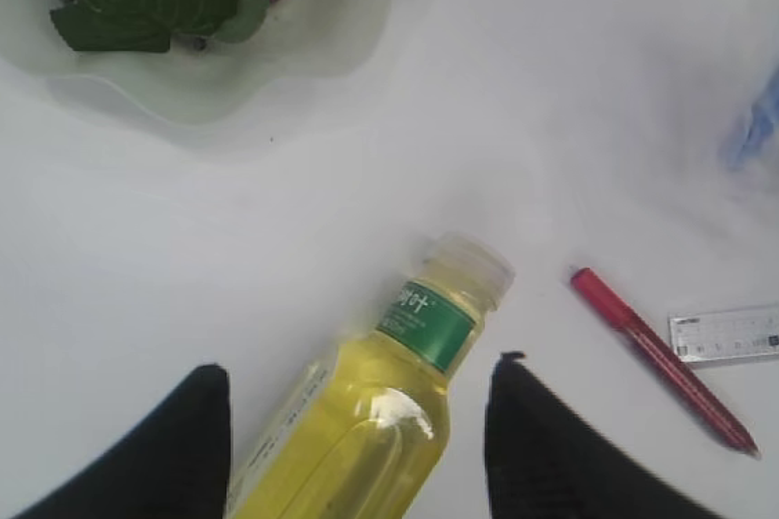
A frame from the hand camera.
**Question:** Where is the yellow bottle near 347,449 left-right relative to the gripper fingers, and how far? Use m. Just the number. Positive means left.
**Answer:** 0.003

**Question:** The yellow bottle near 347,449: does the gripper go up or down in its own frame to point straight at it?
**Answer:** down

